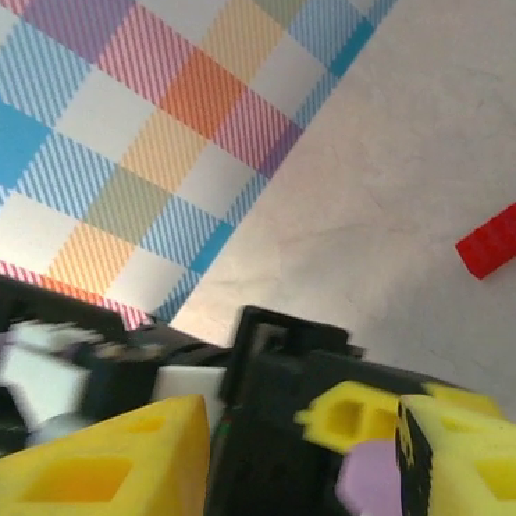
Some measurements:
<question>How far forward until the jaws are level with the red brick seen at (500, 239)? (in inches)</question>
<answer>12.7</answer>
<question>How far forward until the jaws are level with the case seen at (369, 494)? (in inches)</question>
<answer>0.3</answer>
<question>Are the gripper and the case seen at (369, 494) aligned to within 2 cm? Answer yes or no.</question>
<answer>No.</answer>
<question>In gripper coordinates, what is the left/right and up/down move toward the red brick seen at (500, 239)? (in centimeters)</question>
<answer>16.5 to the right, 13.9 down</answer>
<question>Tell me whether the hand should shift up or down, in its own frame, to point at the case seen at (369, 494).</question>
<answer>down</answer>
